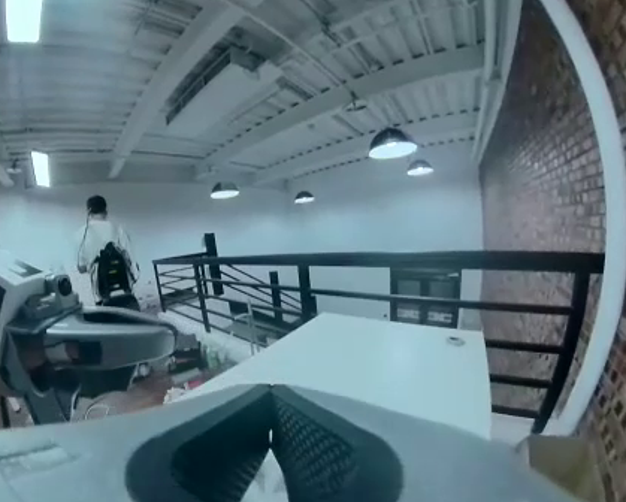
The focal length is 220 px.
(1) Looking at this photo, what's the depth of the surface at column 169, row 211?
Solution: About 427.2 centimetres.
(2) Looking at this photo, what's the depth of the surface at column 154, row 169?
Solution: About 399.3 centimetres.
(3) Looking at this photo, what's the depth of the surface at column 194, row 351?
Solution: About 166.5 centimetres.
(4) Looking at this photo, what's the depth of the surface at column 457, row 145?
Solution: About 497.4 centimetres.
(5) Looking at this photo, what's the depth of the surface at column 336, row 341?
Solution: About 69.7 centimetres.
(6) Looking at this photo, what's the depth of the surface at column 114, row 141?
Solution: About 257.8 centimetres.
